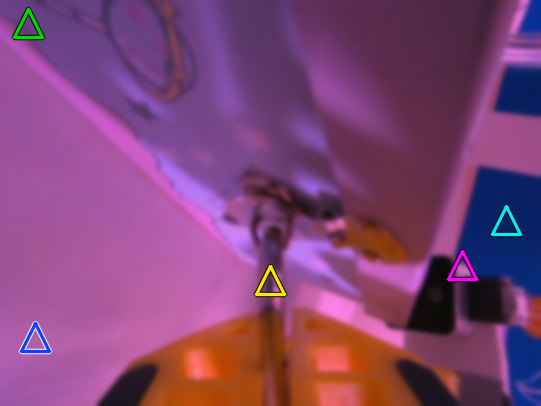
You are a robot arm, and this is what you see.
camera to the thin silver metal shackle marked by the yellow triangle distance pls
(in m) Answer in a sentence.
The distance from the camera to the thin silver metal shackle marked by the yellow triangle comes out to 0.072m.
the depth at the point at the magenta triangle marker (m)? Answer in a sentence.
Looking through the camera, the point at the magenta triangle marker is about 0.179m away.
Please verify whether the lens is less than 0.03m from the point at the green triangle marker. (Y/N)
N
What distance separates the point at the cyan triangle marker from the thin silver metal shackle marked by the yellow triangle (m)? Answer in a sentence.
As the crow flies, the point at the cyan triangle marker to the thin silver metal shackle marked by the yellow triangle is 0.631m.
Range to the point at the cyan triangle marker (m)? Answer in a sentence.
By my estimate, the point at the cyan triangle marker is 0.559m from the camera.
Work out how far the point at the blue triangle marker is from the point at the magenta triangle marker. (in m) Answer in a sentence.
The point at the blue triangle marker and the point at the magenta triangle marker sit about 0.189m from each other.
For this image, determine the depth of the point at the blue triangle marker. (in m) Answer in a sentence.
The point at the blue triangle marker is at a depth of 0.077m.
